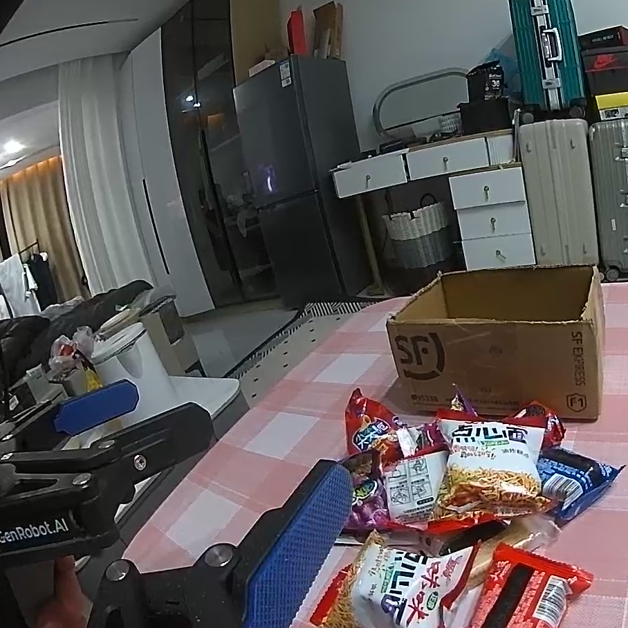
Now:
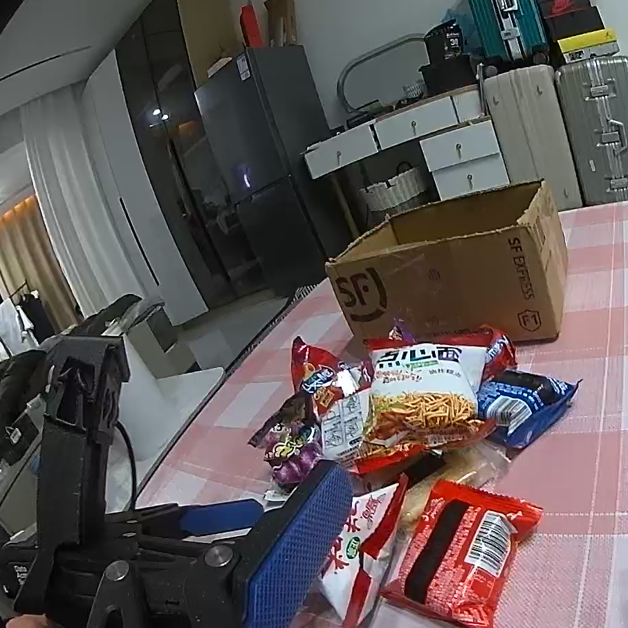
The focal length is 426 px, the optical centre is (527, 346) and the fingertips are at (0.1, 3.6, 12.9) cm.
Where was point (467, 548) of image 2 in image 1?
[535, 606]
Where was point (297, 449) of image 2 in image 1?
[360, 499]
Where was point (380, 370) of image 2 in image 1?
[457, 444]
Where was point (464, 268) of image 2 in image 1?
[525, 349]
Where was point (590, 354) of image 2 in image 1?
[626, 438]
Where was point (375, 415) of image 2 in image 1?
[453, 485]
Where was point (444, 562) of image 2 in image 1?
[514, 616]
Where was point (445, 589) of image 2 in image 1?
out of view
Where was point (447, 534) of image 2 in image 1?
[515, 593]
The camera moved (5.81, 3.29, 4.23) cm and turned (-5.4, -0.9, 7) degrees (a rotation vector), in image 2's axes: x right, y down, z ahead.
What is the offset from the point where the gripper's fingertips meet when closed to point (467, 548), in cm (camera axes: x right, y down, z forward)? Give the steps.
In image 1: (535, 606)
Lens distortion: too large to triangulate
Depth by eye ≈ 20.3 cm
Right of the camera ≈ -3.1 cm
Down from the camera ≈ 10.6 cm
Offset = (right, down, depth) − fingertips = (-3.1, 10.6, 20.3) − (0.1, 3.6, 12.9) = (-3.2, 7.0, 7.4) cm
Between the fingers? no
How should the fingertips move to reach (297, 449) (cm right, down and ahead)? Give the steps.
In image 1: (360, 499)
Lens distortion: too large to triangulate
Depth by eye ≈ 28.6 cm
Right of the camera ≈ -17.7 cm
Down from the camera ≈ 7.9 cm
Offset = (right, down, depth) − fingertips = (-17.7, 7.9, 28.6) − (0.1, 3.6, 12.9) = (-17.8, 4.3, 15.7) cm
Between the fingers? no
